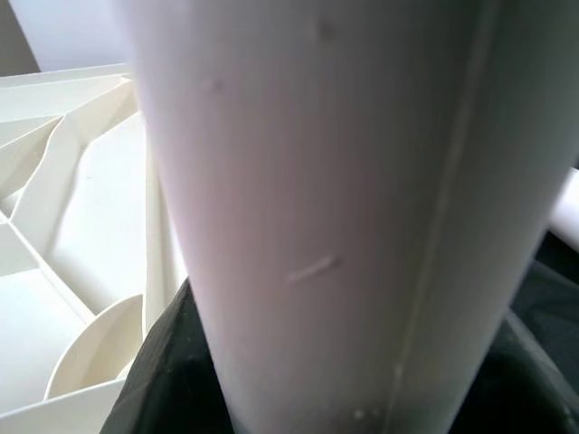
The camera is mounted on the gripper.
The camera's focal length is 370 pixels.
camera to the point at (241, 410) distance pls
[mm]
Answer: Measured from the camera, the point at (241, 410) is 63 mm away.
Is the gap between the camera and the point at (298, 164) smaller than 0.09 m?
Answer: yep
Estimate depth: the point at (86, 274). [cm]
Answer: The estimated depth of the point at (86, 274) from the camera is 17.8 cm.
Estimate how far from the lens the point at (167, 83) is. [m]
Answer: From the viewpoint of this photo, the point at (167, 83) is 0.044 m away.
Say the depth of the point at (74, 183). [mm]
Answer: The point at (74, 183) sits 245 mm from the camera.
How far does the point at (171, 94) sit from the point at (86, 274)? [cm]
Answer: Between the point at (86, 274) and the point at (171, 94), the distance is 16.5 cm.
